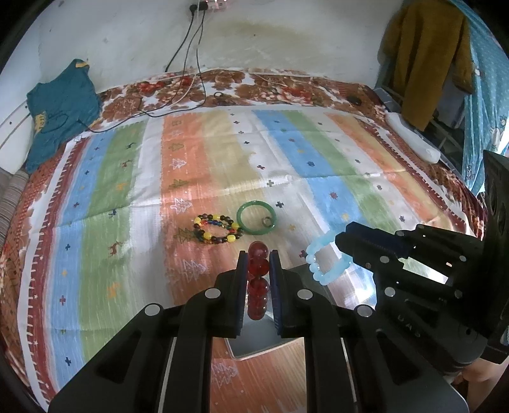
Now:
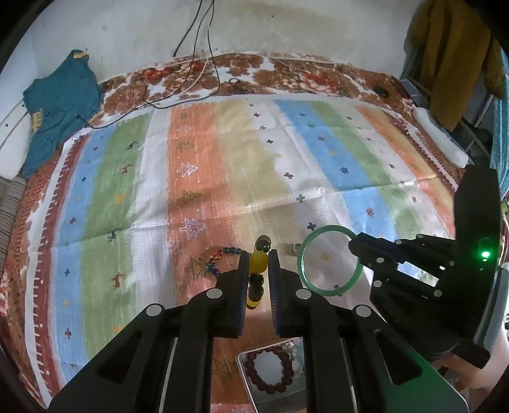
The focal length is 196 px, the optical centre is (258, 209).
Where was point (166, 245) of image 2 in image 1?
[158, 218]
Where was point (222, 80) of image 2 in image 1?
[207, 94]
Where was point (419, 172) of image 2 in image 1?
[386, 166]
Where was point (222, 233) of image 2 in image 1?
[205, 210]
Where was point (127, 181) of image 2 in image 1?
[126, 173]
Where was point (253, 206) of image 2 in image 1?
[231, 190]
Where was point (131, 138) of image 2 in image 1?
[130, 140]
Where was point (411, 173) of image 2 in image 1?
[378, 167]
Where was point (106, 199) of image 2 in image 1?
[108, 186]
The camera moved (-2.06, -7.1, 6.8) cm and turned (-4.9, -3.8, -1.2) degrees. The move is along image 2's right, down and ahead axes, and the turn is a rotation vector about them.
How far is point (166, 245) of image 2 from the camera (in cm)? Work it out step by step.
Match in image 1: (158, 218)
Lens distortion: too large to triangulate
Depth: about 27.6 cm
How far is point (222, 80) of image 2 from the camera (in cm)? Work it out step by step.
Match in image 1: (207, 94)
Lens distortion: too large to triangulate
Depth: about 59.8 cm
